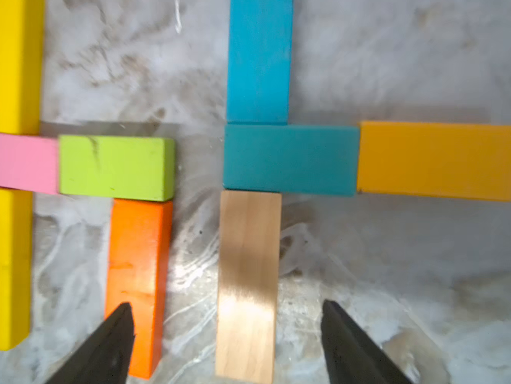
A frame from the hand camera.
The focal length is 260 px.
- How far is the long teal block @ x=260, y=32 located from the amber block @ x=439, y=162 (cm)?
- ~9.2 cm
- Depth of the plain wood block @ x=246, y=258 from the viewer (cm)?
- ~12.5 cm
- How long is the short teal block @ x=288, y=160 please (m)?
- ~0.060 m
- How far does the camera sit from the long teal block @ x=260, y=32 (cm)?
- ~11.7 cm
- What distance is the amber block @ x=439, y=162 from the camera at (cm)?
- ~10.8 cm
